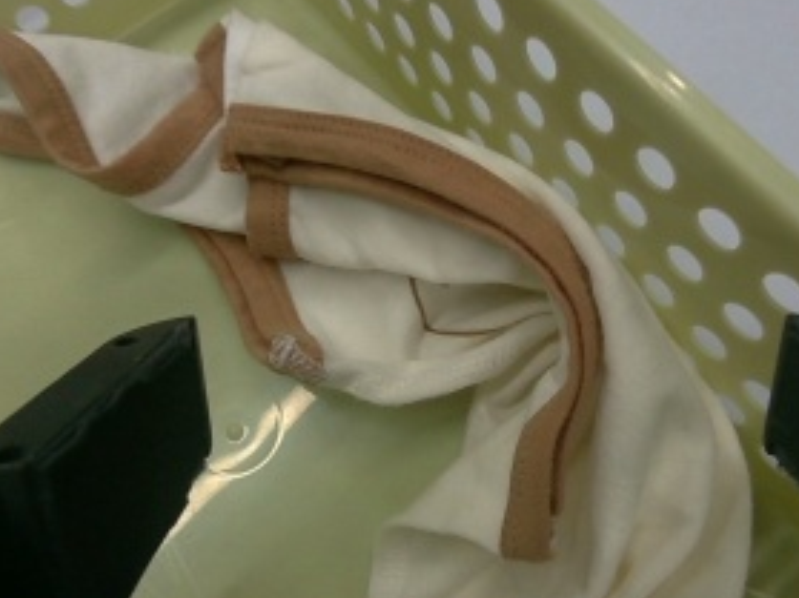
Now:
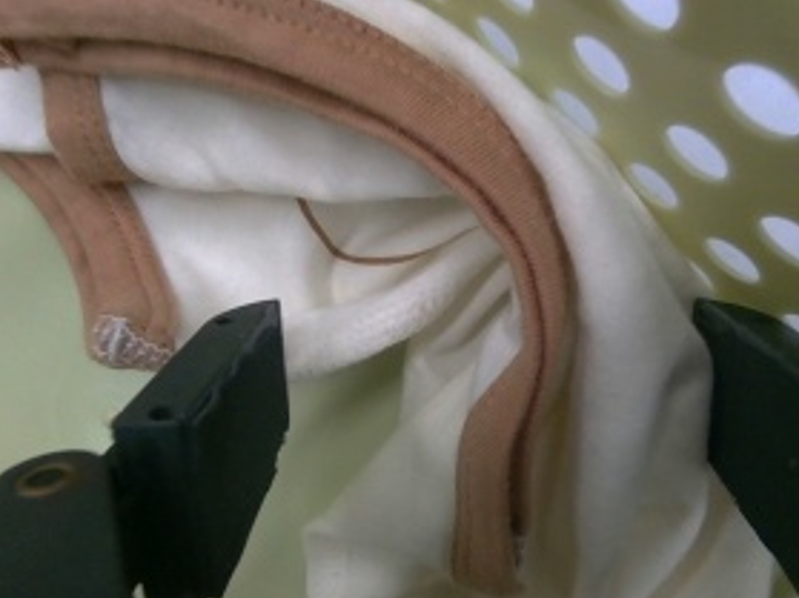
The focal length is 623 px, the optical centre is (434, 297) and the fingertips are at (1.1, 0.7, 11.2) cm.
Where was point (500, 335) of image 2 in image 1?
[548, 381]
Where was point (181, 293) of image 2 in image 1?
[315, 337]
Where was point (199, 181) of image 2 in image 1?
[345, 261]
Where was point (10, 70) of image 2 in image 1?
[234, 174]
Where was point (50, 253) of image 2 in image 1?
[217, 300]
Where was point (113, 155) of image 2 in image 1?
[286, 237]
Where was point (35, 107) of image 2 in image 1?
[237, 200]
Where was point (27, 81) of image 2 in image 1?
[236, 183]
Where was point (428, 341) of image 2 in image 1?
[490, 394]
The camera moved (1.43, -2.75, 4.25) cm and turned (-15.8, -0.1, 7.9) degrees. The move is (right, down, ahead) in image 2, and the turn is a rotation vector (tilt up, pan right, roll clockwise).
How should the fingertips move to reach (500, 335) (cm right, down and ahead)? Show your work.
Match in image 1: (548, 381)
Lens distortion: small
Without the rotation = (548, 381) rotated by (15.8, 0.1, -7.9) degrees = (548, 192)
Disparity in y = 192 - 335 = -143 px
Pixels from centre = 192 - 297 = -105 px
Depth = (focal length * move down - pixels from centre * move ahead) / disparity = (623 * (-2.75) - (-105) * 4.25) / (-143) = (-1713.25 - (-446.25)) / (-143) = -1267 / (-143) = 8.9 cm
Right of the camera = (x - centre x) * depth / focal length = (500 - 434) * 8.9 / 623 = 0.9 cm
Down from the camera = (y - centre y) * depth / focal length = (335 - 297) * 8.9 / 623 = 0.5 cm
From the fingertips = (right, down, depth) - fingertips = (0.9, 0.5, 8.9) - (1.1, 0.7, 11.2) = (-0.2, -0.2, -2.3) cm
Between the fingers? yes
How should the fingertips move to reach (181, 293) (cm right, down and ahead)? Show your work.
Match in image 1: (315, 337)
Lens distortion: small
Without the rotation = (315, 337) rotated by (15.8, 0.1, -7.9) degrees = (309, 180)
Disparity in x = 309 - 181 = 128 px
Pixels from centre = 309 - 434 = -125 px
Depth = (focal length * move right - pixels from centre * move ahead) / disparity = (623 * 1.43 - (-125) * 4.25) / 128 = (890.89 - (-531.25)) / 128 = 1422.14 / 128 = 11.1 cm
Right of the camera = (x - centre x) * depth / focal length = (181 - 434) * 11.1 / 623 = -4.5 cm
Down from the camera = (y - centre y) * depth / focal length = (293 - 297) * 11.1 / 623 = -0.1 cm
From the fingertips = (right, down, depth) - fingertips = (-4.5, -0.1, 11.1) - (1.1, 0.7, 11.2) = (-5.6, -0.8, -0.1) cm
Between the fingers? no
